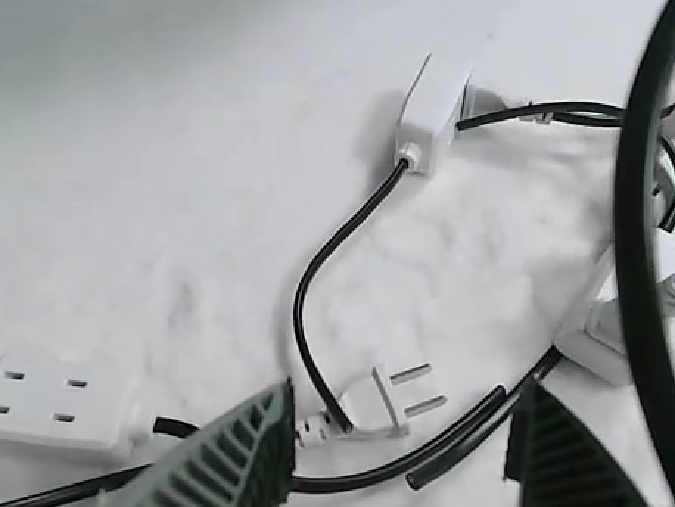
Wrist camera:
real distance the loose two-prong plug near (386, 398) to the small socket block near (434, 103): 0.131 metres
distance from camera to the small socket block near (434, 103): 0.287 metres
camera distance point (33, 292) minus the flat outlet socket near (53, 404): 0.052 metres
point-to-point distance point (33, 292)–point (669, 243): 0.240 metres
